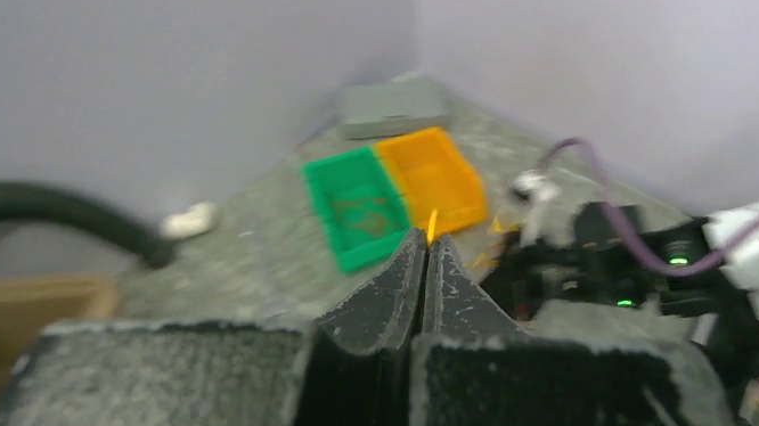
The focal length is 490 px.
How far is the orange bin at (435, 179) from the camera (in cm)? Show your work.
Physical size ~ 18.5 cm
Edges: (411, 133), (460, 229)
Apparent size = sqrt((460 - 411)**2 + (229 - 133)**2) = 108 px
Distance from the camera = focal length * physical size / apparent size = 490 * 18.5 / 108 = 83.9 cm
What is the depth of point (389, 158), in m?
0.828
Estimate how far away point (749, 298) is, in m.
0.532
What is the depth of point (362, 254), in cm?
70.4
